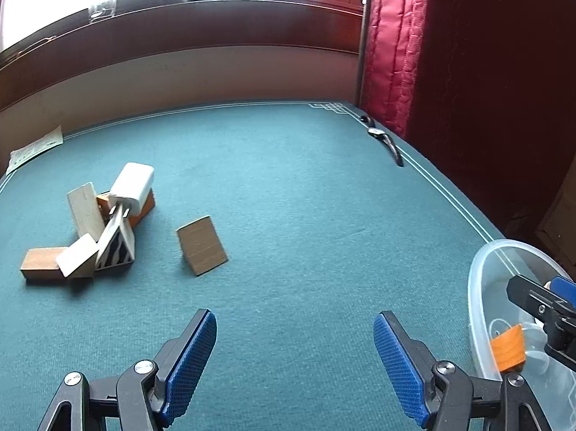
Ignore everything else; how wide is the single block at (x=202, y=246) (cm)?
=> 3.1cm
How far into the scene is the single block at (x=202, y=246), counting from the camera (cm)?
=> 19.7cm
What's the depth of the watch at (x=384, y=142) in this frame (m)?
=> 0.407m
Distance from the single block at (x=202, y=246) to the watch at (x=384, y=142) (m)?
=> 0.350m
